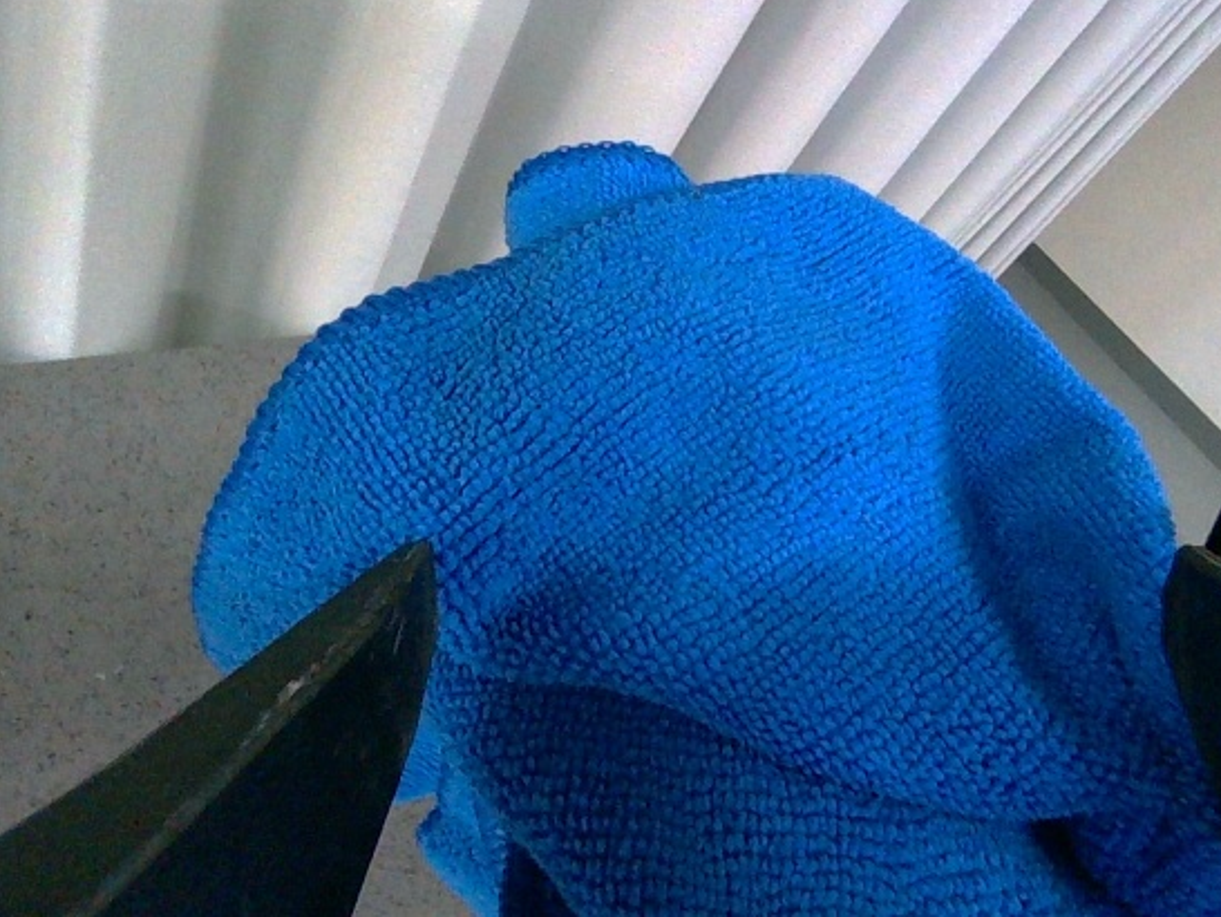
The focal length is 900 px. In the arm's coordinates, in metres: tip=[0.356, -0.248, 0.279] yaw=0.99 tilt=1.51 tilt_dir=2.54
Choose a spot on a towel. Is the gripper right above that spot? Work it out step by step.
Towel: at (736, 490)
Going straight down, the gripper lands at: (750, 633)
Offset right in the picture ≈ -0.005 m
Offset up in the picture ≈ 0.016 m
Picture right, in the arm's axes = (cos(yaw), sin(yaw)) = (cos(0.99), sin(0.99)) = (0.549, 0.836)
Picture up, in the arm's axes = (-sin(yaw), cos(yaw)) = (-0.836, 0.549)
Move = offset right * picture right + offset up * picture up = -0.005 * (0.549, 0.836) + 0.016 * (-0.836, 0.549) = (-0.016, 0.005) m
New position = tip + move = (0.356, -0.248) + (-0.016, 0.005) = (0.340, -0.243) m
Distance to move = sqrt((-0.016)^2 + 0.005^2) = 0.017 m
Lined up (within 0.02 m)? 0.017 < 0.02, so yes
